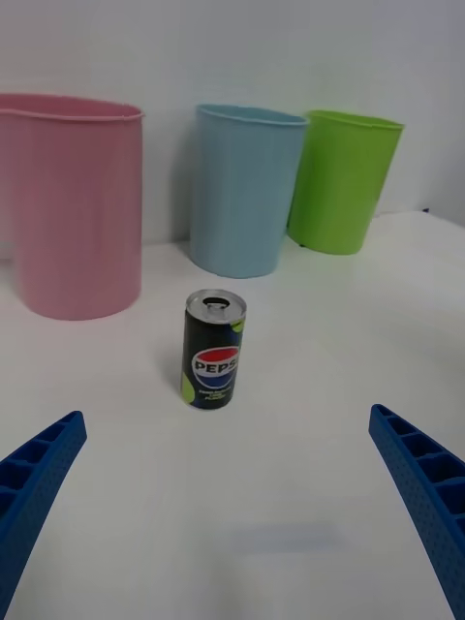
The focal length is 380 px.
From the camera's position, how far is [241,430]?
1.106 feet

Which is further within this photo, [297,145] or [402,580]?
[297,145]

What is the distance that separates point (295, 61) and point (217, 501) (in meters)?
0.658

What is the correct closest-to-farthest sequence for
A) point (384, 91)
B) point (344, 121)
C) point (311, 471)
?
point (311, 471) → point (344, 121) → point (384, 91)

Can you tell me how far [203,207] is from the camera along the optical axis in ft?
1.795

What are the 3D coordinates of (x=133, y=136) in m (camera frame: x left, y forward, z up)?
(0.099, 0.384, 0.178)

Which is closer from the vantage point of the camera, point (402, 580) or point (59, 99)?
point (402, 580)

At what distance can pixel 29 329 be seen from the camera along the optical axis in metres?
0.429

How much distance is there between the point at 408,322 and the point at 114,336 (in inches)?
15.25

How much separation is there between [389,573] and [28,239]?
43.0 centimetres

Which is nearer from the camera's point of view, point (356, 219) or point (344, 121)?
point (344, 121)

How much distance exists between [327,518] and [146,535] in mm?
129

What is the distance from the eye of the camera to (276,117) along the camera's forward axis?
0.585 metres

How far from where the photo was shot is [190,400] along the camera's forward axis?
355 mm

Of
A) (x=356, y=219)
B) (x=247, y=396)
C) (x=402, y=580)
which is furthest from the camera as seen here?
(x=356, y=219)

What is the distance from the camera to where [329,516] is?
0.278 m

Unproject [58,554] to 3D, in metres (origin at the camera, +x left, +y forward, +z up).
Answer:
(0.109, 0.238, -0.154)

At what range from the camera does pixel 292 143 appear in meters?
0.490

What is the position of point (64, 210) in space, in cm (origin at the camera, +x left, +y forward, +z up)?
(16.6, 37.7, 10.1)

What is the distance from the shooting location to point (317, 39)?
2.027 feet

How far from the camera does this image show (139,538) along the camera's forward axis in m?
0.252

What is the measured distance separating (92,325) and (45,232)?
0.389ft

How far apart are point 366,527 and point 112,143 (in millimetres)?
394
